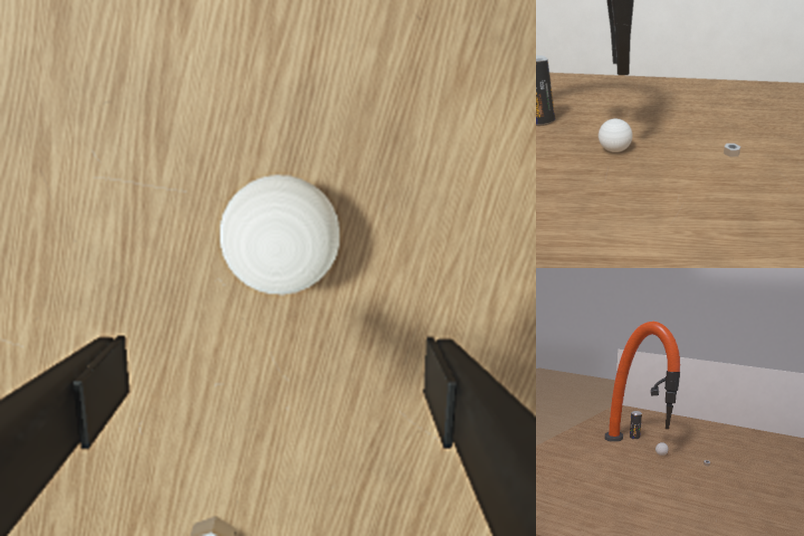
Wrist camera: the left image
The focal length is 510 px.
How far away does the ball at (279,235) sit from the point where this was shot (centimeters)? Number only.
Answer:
21.6
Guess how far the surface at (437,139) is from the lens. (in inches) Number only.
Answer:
9.9
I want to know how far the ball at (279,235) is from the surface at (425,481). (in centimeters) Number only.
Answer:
19.4
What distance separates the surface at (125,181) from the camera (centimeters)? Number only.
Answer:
27.5
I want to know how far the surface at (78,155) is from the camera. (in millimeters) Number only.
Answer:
274
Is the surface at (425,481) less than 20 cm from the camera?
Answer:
no
